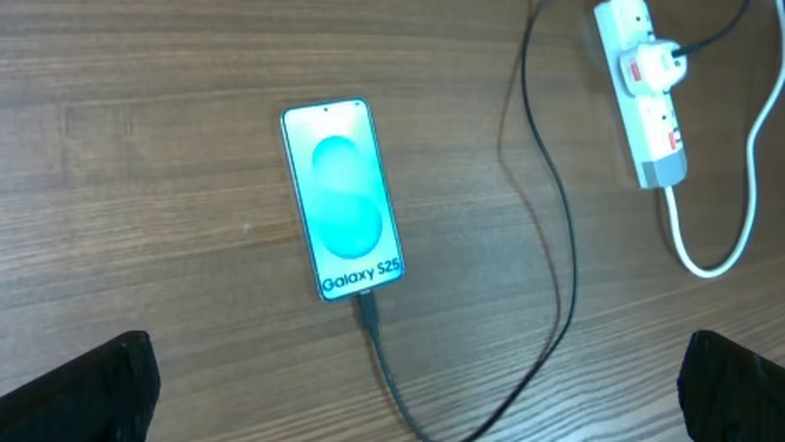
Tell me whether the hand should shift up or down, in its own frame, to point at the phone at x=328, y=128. down
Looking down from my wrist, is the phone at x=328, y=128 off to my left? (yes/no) Yes
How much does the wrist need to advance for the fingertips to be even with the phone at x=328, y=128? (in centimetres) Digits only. 31.4
